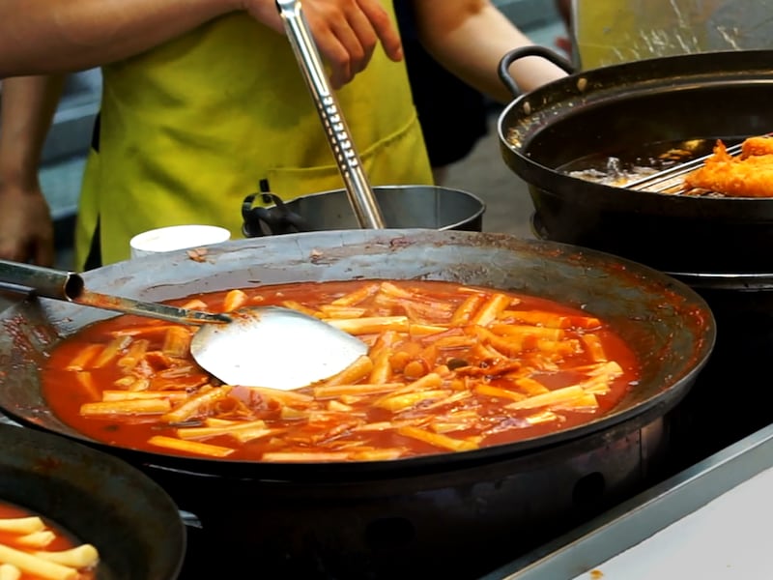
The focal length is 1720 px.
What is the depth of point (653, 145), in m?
1.862
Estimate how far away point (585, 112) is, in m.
1.833
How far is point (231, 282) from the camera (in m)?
1.664
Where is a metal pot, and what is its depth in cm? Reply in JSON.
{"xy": [342, 215], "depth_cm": 193.8}
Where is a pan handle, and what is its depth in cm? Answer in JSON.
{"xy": [525, 54], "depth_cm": 192.1}
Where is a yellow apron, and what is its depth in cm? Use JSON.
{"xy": [232, 133], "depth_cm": 217.9}
